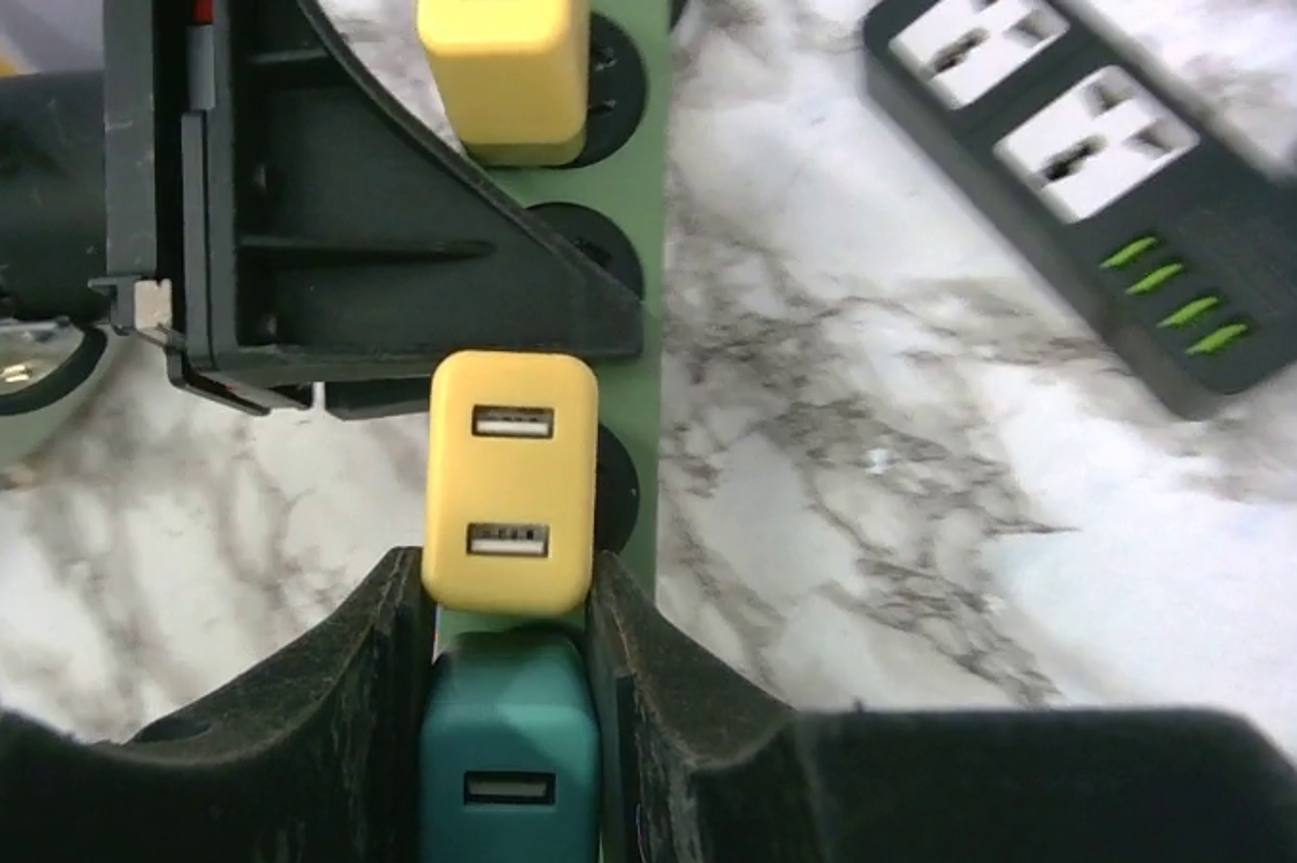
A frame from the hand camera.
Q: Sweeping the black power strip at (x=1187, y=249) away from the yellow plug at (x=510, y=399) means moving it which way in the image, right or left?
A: right
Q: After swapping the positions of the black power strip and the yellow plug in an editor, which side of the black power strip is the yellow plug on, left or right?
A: right
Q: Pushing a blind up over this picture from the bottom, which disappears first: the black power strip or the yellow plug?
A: the yellow plug
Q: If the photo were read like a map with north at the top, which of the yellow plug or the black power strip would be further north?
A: the black power strip
